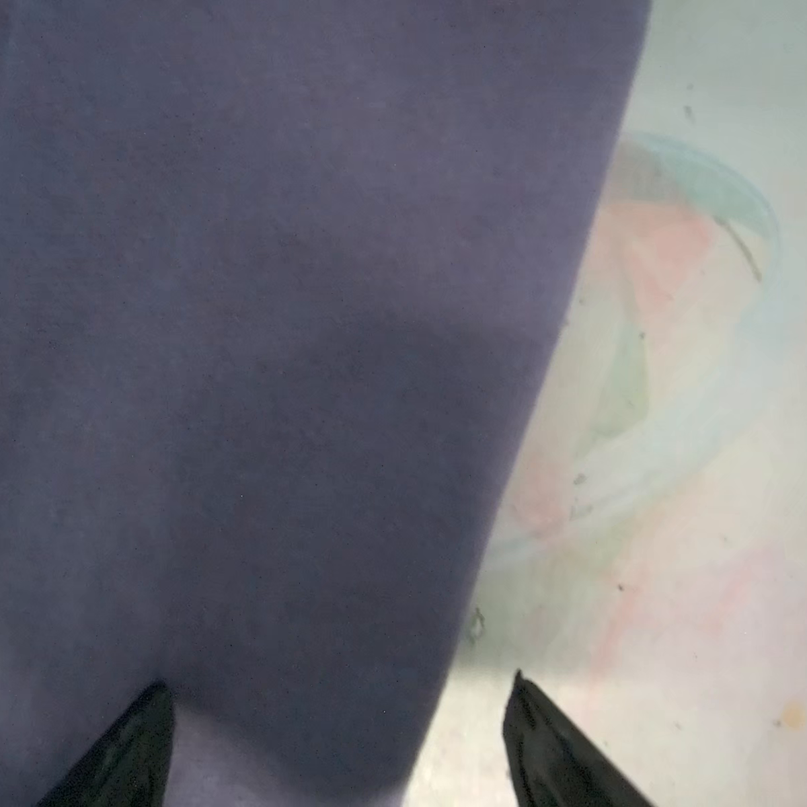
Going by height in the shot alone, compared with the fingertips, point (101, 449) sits higher.
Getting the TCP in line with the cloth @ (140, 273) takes 43 mm to the left and 71 mm up.
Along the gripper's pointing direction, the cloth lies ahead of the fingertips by 35 mm.
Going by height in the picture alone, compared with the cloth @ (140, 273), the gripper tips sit lower.
